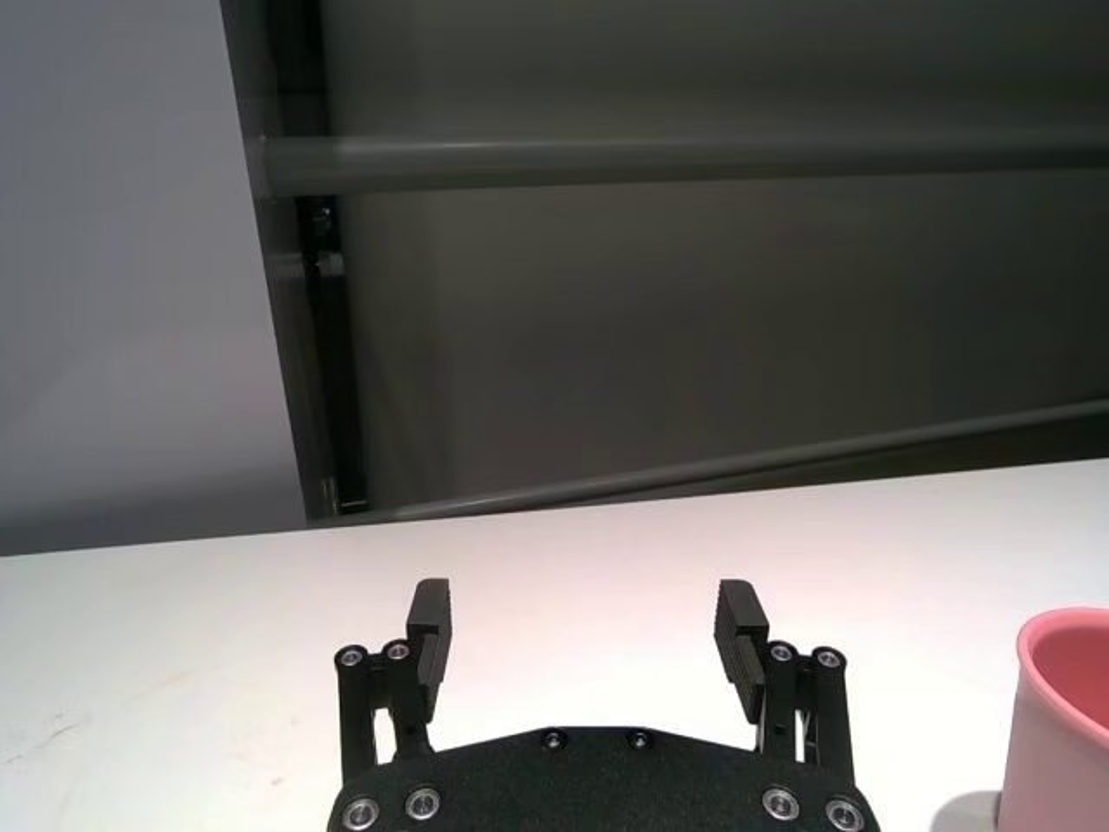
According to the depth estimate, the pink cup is 177mm from the camera.
